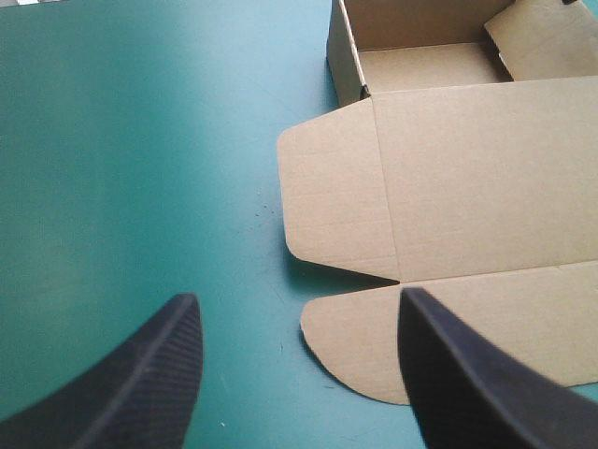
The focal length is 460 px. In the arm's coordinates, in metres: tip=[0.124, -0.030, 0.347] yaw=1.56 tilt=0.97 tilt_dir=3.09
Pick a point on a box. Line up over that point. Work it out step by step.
Box: at (449, 182)
Where the gripper would land: below the picture
Gap right in the picture ~ 0.141 m
Gap up in the picture ~ 0.193 m
Picture right, in the arm's axes = (cos(yaw), sin(yaw)) = (cos(1.56), sin(1.56)) = (0.011, 1.000)
Picture up, in the arm's axes = (-sin(yaw), cos(yaw)) = (-1.000, 0.011)
Move = gap right * picture right + gap up * picture up = 0.141 * (0.011, 1.000) + 0.193 * (-1.000, 0.011) = (-0.191, 0.143) m
Goal = tip + move = (0.124, -0.030) + (-0.191, 0.143) = (-0.067, 0.113) m
Length of the move = sqrt((-0.191)**2 + 0.143**2) = 0.239 m
Already lined up (within 0.02 m)? 0.239 >= 0.02, so no
